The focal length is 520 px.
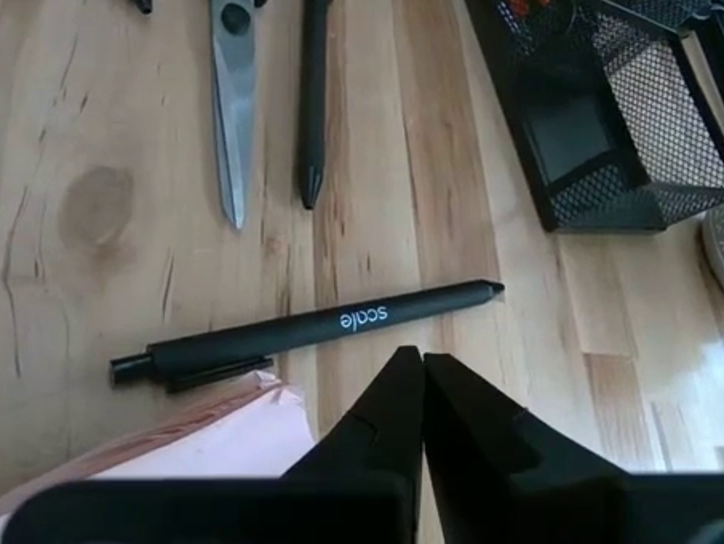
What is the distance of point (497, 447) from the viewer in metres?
0.06

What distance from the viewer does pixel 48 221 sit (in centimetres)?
13.7

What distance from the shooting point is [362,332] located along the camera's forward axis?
17.4cm

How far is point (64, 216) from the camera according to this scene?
0.14 meters

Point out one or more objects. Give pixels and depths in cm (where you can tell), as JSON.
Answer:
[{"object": "pale pink notepad", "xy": [160, 466], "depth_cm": 10.2}, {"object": "black mesh organizer", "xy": [608, 117]}]

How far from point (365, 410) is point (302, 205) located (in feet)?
0.38

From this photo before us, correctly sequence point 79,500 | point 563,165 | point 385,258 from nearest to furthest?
point 79,500, point 385,258, point 563,165

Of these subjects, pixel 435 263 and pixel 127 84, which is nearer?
pixel 127 84

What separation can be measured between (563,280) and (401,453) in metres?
0.20

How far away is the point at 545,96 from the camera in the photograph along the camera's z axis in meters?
0.29

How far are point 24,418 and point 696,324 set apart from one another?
320mm

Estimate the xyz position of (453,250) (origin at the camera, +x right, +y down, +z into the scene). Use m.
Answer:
(0.037, -0.009, 0.211)

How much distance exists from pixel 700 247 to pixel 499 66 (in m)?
0.18

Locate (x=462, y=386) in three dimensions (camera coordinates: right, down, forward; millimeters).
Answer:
(16, 19, 84)

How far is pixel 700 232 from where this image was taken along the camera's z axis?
33.3 centimetres

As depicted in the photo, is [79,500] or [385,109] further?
[385,109]

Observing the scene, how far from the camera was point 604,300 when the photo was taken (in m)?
0.25

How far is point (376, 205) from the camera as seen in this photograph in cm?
19.8
